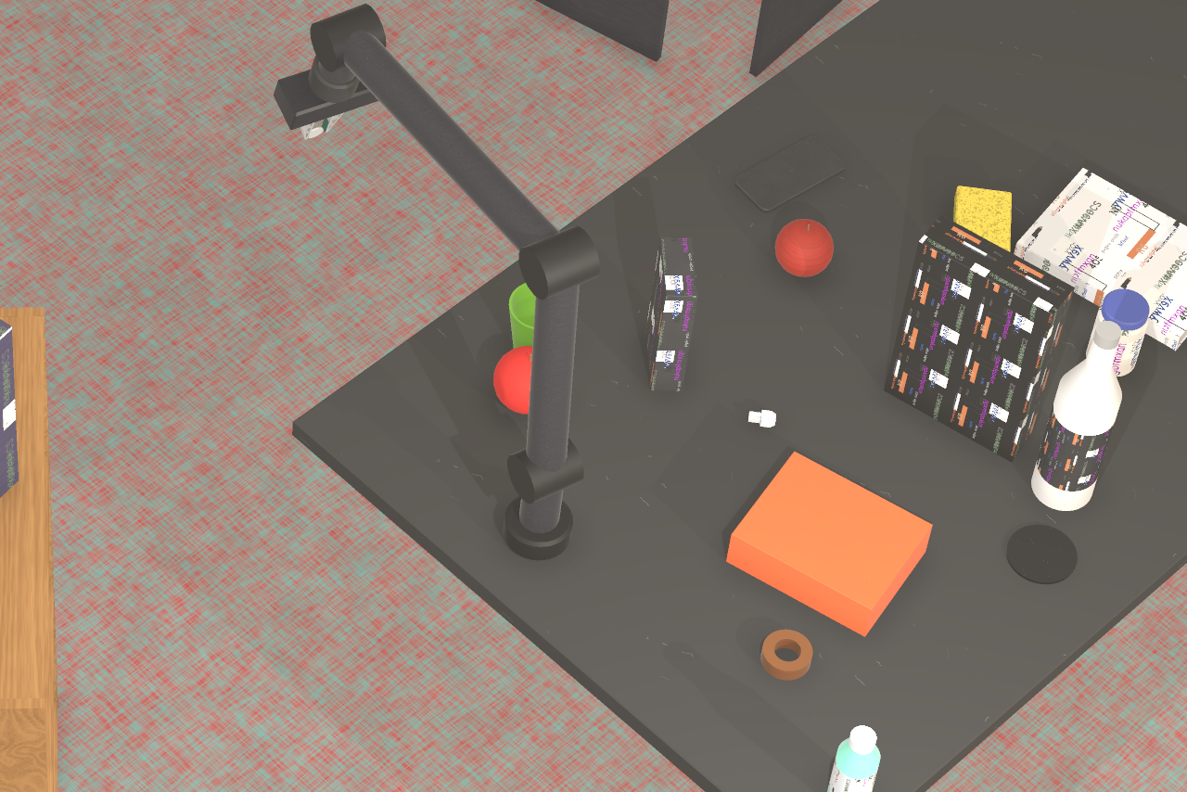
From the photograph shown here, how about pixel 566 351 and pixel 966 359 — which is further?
pixel 966 359

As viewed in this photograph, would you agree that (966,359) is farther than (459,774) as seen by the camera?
No

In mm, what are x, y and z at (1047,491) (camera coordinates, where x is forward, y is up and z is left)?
(4766, -115, -550)

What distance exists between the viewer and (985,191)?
505.4 centimetres

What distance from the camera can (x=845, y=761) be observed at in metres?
4.420

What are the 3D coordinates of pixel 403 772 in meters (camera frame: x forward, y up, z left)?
(5.539, -0.531, 0.267)

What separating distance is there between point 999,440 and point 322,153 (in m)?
1.765

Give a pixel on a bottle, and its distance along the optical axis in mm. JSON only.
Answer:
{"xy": [856, 762], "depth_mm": 4413}

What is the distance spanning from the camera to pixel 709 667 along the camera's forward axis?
180.87 inches

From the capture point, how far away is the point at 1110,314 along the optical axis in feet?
15.885

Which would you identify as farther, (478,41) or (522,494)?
(478,41)

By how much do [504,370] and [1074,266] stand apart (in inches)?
30.19

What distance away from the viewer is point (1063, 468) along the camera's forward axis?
472.2 centimetres

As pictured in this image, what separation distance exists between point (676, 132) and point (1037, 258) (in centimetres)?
142.6

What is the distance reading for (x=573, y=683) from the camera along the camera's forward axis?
565.9cm

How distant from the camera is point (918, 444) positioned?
4.826 m

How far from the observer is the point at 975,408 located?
479.3 centimetres

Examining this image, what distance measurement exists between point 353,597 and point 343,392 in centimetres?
96.7
